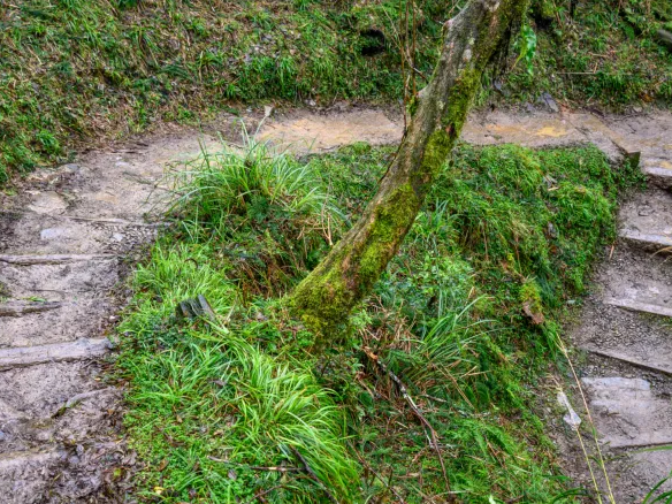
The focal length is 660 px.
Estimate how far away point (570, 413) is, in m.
4.385
